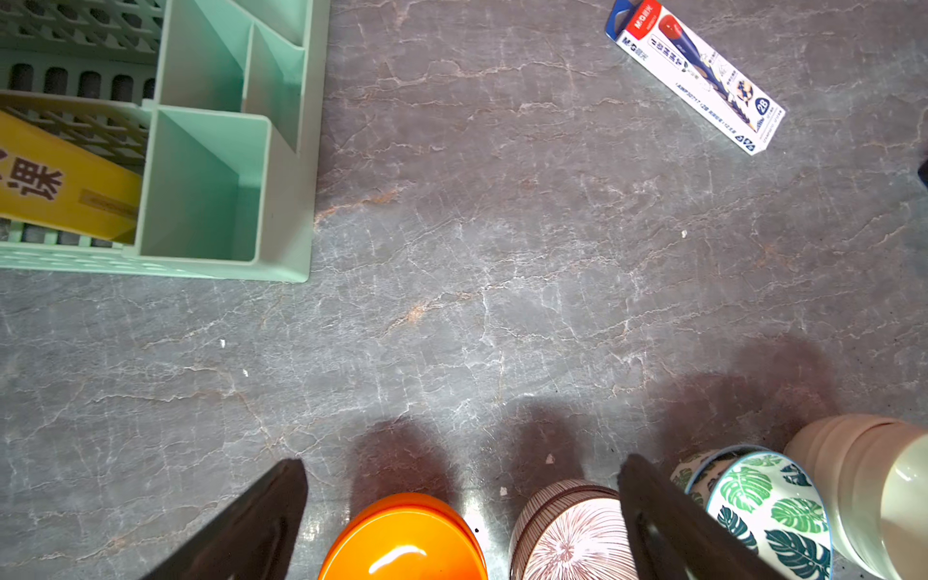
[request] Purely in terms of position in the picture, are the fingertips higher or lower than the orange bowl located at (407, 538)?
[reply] Higher.
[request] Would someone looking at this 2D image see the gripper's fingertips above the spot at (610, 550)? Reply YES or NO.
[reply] YES.
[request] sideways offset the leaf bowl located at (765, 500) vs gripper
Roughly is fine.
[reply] 26 centimeters to the right.
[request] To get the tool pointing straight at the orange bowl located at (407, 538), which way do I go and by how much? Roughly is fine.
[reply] 4 centimeters to the left and 16 centimeters down.
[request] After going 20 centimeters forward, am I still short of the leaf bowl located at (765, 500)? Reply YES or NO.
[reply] NO.
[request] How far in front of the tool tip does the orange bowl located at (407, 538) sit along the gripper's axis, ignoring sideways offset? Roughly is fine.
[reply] 7 centimeters.
